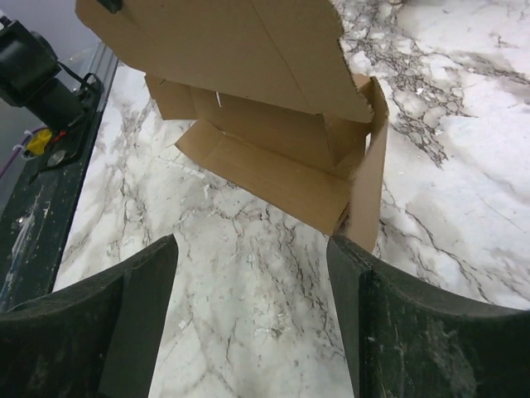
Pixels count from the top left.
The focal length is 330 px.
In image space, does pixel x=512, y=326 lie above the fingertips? No.
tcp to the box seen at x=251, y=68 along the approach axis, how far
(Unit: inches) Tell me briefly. Roughly 3.1 in ahead of the tips.
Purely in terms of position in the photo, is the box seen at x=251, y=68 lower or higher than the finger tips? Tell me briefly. The box seen at x=251, y=68 is higher in the photo.
